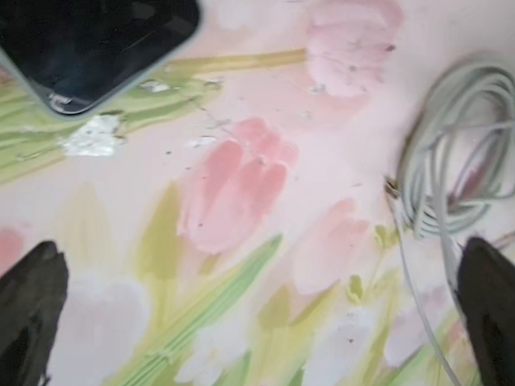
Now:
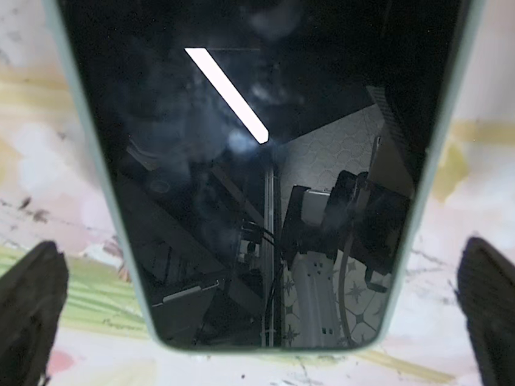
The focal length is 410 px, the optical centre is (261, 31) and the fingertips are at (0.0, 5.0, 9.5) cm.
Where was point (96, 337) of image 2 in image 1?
[22, 183]
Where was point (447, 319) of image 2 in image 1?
out of view
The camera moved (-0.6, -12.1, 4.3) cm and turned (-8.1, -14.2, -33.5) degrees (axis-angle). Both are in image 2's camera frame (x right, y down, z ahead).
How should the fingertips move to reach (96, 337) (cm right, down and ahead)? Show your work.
Same point in image 1: (22, 183)
Lens distortion: small
Corrected for the turn = (22, 183) rotated by (8.1, 14.2, 33.5) degrees = (120, 1)
Disparity in y = 1 - 337 = -336 px
Pixels from centre = 1 - 31 = -30 px
Depth = (focal length * move down - pixels from centre * move ahead) / disparity = (410 * (-12.1) - (-30) * 4.3) / (-336) = (-4961 - (-129)) / (-336) = -4832 / (-336) = 14.4 cm
Right of the camera: about -5.8 cm
Down from the camera: about 10.1 cm
From the fingertips = (right, down, depth) - fingertips = (-5.8, 10.1, 14.4) - (0.0, 5.0, 9.5) = (-5.8, 5.1, 4.9) cm
If I closed now, would that point be between the fingertips? no
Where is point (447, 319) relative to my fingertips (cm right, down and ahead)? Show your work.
Same point in image 1: out of view, so can't triangulate
Depth: about 14.1 cm
Right of the camera: about 6.4 cm
Down from the camera: about 9.3 cm
From the fingertips = (right, down, depth) - fingertips = (6.4, 9.3, 14.1) - (0.0, 5.0, 9.5) = (6.4, 4.3, 4.6) cm
If I closed now, would that point be between the fingertips? no
